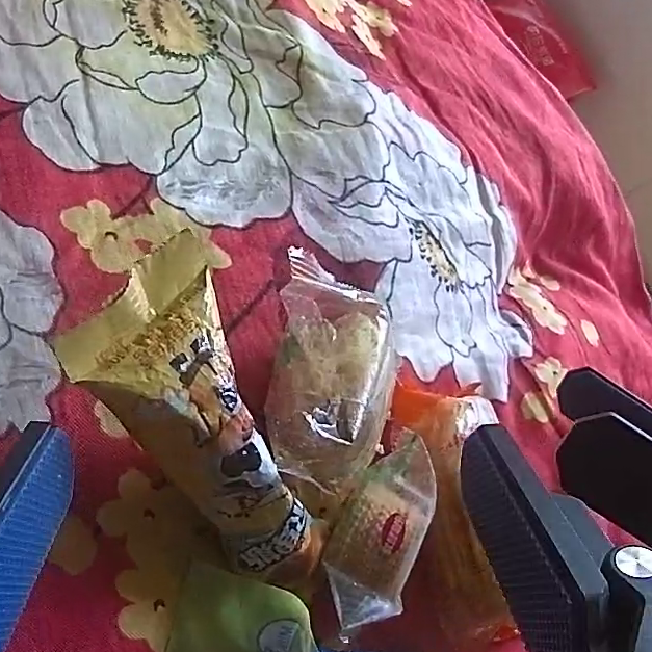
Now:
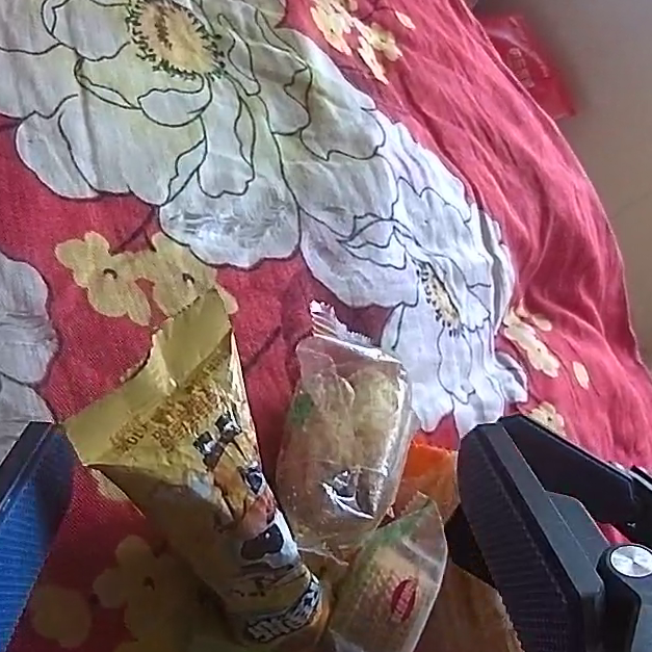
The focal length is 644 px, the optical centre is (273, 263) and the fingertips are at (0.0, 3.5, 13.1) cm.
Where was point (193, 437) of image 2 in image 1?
[169, 357]
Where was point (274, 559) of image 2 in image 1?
[253, 478]
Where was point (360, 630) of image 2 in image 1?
[352, 562]
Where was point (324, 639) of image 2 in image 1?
[318, 570]
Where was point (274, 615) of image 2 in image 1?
[261, 539]
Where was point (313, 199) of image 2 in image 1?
[305, 164]
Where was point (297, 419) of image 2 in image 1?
[284, 359]
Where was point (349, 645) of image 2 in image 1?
[342, 576]
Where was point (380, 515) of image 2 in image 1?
[365, 447]
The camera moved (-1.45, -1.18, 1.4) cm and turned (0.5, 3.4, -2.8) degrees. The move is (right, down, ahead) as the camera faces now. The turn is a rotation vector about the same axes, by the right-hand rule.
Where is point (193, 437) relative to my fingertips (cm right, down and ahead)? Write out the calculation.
Same point in image 1: (169, 357)
Lens distortion: small
Corrected for the turn = (169, 357) rotated by (-0.5, -3.4, 2.8) degrees = (125, 358)
Shift in y = 358 − 437 = -79 px
Pixels from centre = 358 − 263 = 95 px
Depth = (focal length × move down − pixels from centre × move ahead) ÷ shift = (644 × (-1.18) − 95 × 1.4) ÷ (-79) = (-759.92 − 133) ÷ (-79) = -892.92 ÷ (-79) = 11.3 cm
Right of the camera = (x − centre x) × depth ÷ focal length = (193 − 273) × 11.3 ÷ 644 = -1.4 cm
Down from the camera = (y − centre y) × depth ÷ focal length = (437 − 263) × 11.3 ÷ 644 = 3.1 cm
Offset = (right, down, depth) − fingertips = (-1.4, 3.1, 11.3) − (0.0, 3.5, 13.1) = (-1.4, -0.4, -1.8) cm
Between the fingers? yes
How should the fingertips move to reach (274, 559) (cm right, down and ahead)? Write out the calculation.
Same point in image 1: (253, 478)
Lens distortion: too large to triangulate
Depth ≈ 11.8 cm
Right of the camera ≈ 0.0 cm
Down from the camera ≈ 5.9 cm
Offset = (right, down, depth) − fingertips = (0.0, 5.9, 11.8) − (0.0, 3.5, 13.1) = (0.0, 2.4, -1.3) cm
Between the fingers? no
